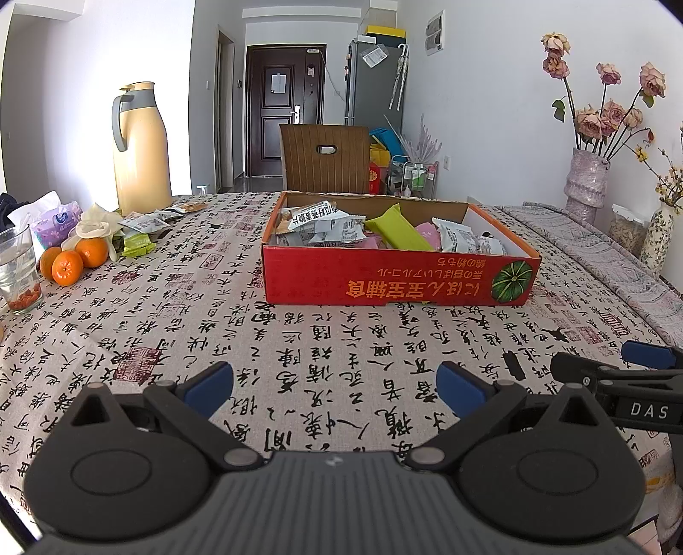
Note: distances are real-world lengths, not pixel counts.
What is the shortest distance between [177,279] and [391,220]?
0.931 feet

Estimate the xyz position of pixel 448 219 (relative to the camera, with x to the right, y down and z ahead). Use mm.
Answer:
(197, -116, 526)

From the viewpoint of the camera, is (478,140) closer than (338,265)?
No

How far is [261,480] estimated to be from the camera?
0.168 feet

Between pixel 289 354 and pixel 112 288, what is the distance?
268mm

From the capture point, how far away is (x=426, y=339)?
0.300 metres

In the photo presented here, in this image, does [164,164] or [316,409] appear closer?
[316,409]

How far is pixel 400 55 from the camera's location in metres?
2.457

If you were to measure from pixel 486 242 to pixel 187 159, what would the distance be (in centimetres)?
273.5

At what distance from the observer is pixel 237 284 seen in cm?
37.3

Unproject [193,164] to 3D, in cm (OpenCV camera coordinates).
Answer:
(-128.4, -109.7, 253.2)

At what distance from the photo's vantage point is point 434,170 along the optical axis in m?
2.063

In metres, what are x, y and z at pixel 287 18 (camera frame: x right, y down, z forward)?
(-0.685, -3.779, 3.301)

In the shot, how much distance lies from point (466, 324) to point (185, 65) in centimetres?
289.9

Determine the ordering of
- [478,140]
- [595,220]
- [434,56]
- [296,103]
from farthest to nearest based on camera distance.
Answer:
[296,103] > [434,56] > [478,140] > [595,220]

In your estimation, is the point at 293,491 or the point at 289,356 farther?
the point at 289,356

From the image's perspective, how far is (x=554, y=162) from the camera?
914mm

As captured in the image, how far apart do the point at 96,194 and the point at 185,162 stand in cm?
106.9

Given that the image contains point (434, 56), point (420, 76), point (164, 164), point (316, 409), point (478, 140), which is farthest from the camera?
point (420, 76)

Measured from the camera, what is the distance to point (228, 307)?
1.079ft

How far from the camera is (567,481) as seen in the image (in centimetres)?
4.1

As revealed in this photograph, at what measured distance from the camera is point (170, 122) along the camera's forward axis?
2233 millimetres

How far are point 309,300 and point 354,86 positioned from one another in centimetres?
300.9
